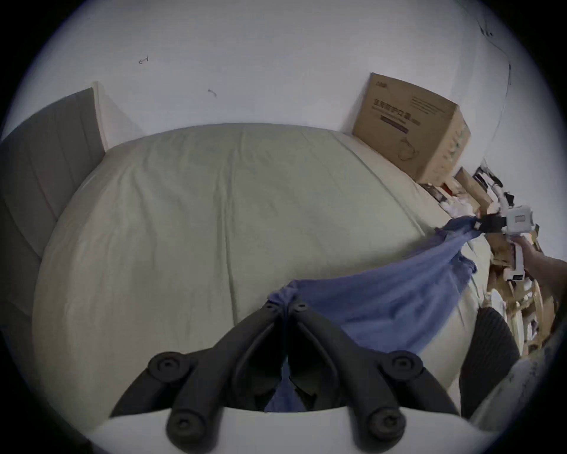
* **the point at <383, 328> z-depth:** 18.3 cm
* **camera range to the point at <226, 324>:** 17.3 cm
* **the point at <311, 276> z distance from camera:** 23.9 cm
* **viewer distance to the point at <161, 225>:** 24.9 cm
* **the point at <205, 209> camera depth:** 29.2 cm
